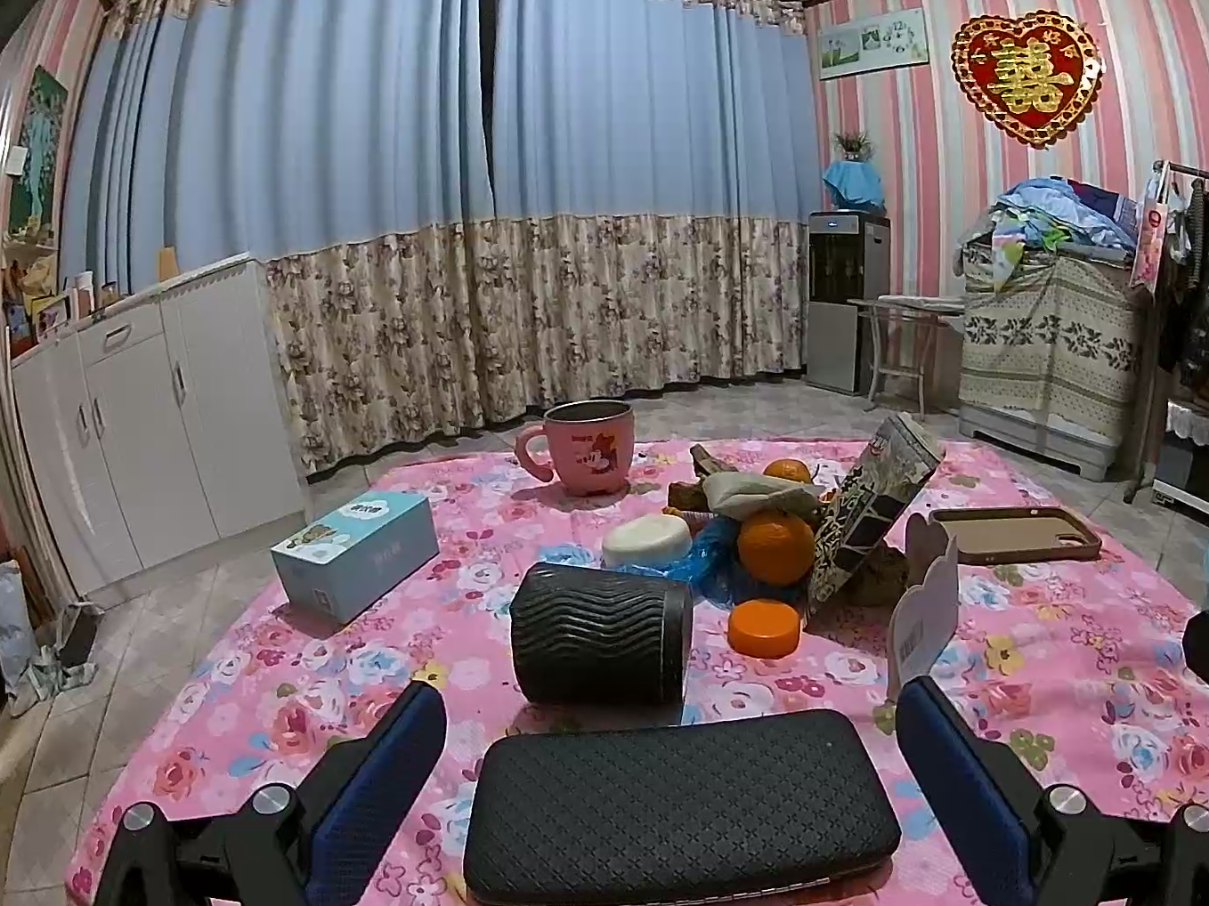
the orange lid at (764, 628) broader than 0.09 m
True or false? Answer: False.
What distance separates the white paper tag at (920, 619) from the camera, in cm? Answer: 24.1 cm.
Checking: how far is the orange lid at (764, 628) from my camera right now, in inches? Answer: 11.1 in.
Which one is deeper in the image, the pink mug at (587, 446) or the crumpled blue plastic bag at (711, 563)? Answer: The pink mug.
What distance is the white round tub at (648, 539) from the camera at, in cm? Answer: 35.5 cm.
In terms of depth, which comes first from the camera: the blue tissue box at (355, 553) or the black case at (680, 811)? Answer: The black case.
